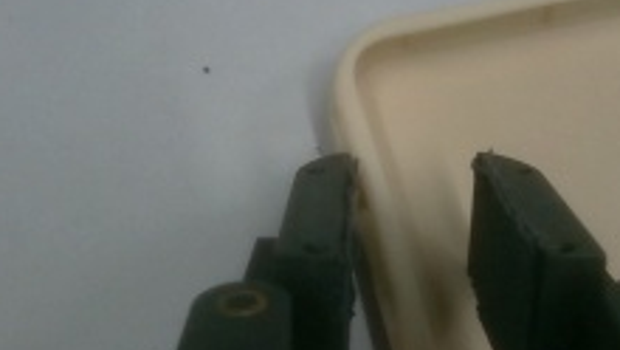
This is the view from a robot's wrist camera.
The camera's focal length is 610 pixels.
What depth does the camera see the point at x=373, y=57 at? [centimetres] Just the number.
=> 12.3
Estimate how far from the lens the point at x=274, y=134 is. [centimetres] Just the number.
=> 12.0
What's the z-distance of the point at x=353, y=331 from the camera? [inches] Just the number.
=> 3.7
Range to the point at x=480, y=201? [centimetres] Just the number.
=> 8.8
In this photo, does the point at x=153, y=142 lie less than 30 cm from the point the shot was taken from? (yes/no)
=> Yes.
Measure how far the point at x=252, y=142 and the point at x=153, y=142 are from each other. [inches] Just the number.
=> 0.7
